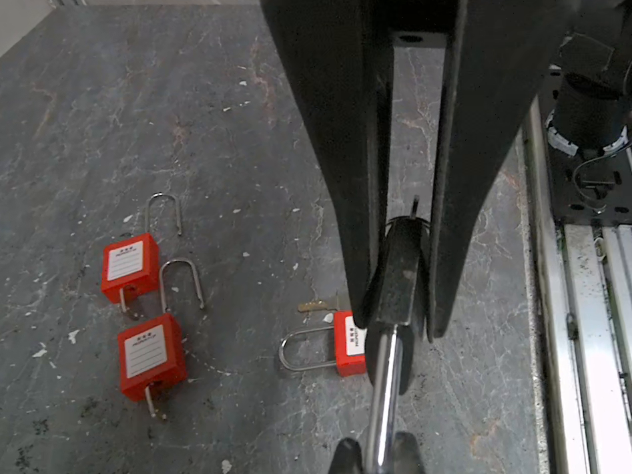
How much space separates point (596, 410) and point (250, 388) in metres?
0.23

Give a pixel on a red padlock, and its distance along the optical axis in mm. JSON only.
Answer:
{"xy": [351, 346], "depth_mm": 312}

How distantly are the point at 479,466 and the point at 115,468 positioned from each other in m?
0.23

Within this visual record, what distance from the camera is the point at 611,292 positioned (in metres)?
0.32

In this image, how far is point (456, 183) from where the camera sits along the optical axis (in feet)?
0.30

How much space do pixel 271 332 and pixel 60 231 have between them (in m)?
0.24

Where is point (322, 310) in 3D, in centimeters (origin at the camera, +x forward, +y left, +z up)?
(35.6, -0.8, -5.2)

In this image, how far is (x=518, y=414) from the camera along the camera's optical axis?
0.927ft

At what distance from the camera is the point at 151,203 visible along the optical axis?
463mm

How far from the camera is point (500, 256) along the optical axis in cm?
35.1

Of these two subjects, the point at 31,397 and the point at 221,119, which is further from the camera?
the point at 221,119

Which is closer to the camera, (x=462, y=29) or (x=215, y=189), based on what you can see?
(x=462, y=29)

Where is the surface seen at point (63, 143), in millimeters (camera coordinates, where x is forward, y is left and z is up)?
(544, 279, 100)

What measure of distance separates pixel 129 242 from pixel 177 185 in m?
0.08

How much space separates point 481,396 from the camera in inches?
11.57

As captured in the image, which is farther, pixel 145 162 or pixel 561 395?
pixel 145 162

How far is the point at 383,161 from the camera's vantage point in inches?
4.04

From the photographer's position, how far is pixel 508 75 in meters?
0.08

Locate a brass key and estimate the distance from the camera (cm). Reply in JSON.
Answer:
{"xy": [318, 306], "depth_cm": 35.7}
